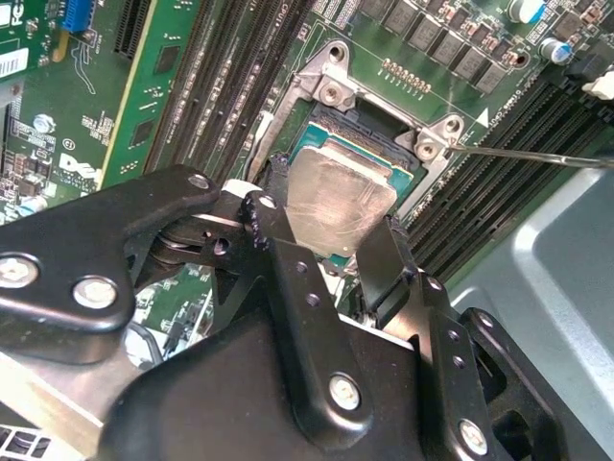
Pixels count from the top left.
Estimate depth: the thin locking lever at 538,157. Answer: 11.7 centimeters.
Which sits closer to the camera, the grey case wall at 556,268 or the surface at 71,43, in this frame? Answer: The surface at 71,43.
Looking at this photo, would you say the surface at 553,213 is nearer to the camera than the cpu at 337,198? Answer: No.
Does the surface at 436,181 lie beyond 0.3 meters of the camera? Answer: No.
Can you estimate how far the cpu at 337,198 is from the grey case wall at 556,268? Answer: 10.3 centimeters.
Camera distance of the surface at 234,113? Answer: 15.4 centimeters.
